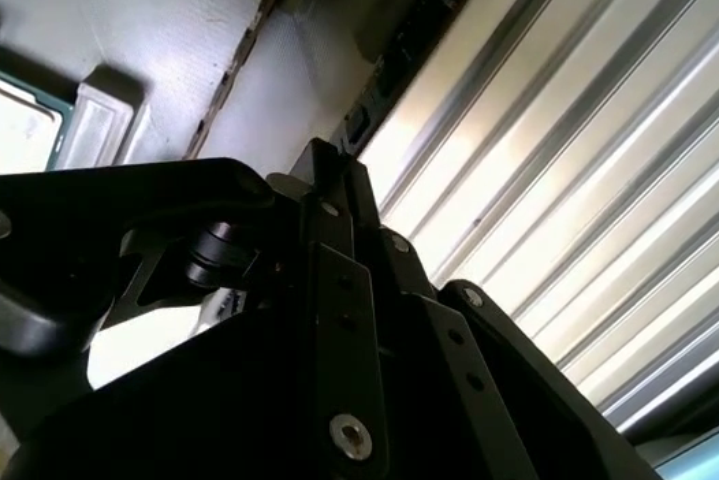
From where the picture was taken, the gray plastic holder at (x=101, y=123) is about 17 centimetres away.
